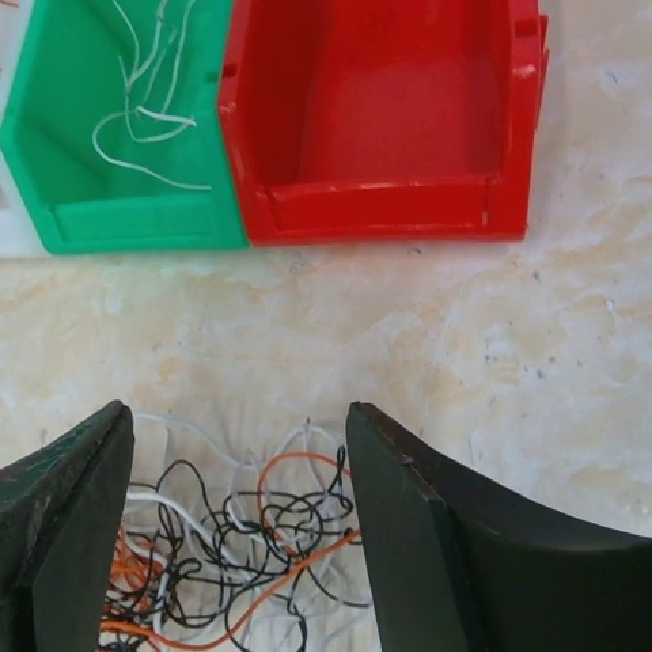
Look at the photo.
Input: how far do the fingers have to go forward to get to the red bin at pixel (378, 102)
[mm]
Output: 206 mm
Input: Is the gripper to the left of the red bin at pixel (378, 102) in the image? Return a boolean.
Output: true
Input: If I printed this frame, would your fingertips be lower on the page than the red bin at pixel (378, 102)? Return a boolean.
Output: true
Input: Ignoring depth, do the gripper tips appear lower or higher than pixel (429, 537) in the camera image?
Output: higher
